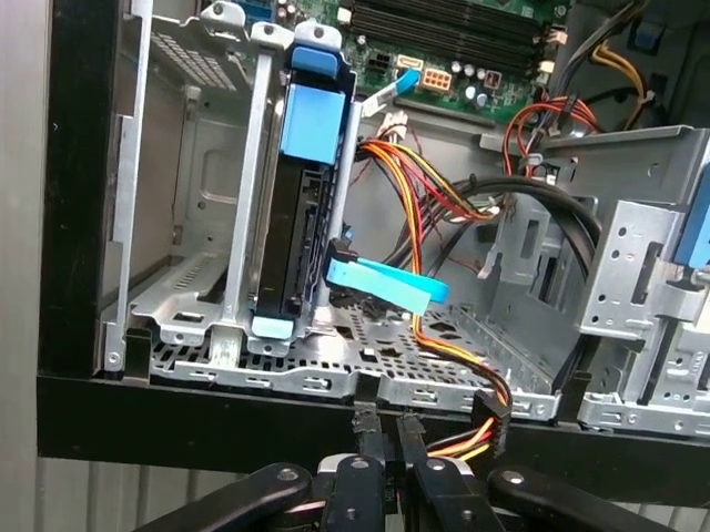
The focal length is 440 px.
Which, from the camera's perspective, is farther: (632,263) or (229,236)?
(229,236)

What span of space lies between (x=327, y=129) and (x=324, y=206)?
31 mm

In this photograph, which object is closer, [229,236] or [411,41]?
[411,41]

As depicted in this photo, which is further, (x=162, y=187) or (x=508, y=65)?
(x=508, y=65)

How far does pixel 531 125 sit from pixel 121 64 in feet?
0.903

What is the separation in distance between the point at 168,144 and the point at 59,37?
0.458ft

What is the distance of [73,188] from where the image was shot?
5.76 inches

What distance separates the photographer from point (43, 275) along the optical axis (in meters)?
0.151

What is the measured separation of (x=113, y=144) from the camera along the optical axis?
0.148 meters

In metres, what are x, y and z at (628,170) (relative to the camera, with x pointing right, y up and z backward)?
(0.144, 0.053, -0.229)

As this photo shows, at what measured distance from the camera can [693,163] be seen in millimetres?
191

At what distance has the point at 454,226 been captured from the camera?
34.5 centimetres

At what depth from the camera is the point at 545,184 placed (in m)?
0.258

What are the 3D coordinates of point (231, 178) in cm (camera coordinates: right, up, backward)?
(-9.0, 6.7, -31.8)

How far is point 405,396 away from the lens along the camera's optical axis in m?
0.186

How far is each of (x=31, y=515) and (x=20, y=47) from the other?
1.169 feet

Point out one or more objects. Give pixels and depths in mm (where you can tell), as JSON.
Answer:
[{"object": "silver perforated metal drive cage", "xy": [210, 321], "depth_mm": 187}, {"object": "flat light-blue data cable", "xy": [383, 286]}]

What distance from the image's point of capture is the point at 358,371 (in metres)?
0.185
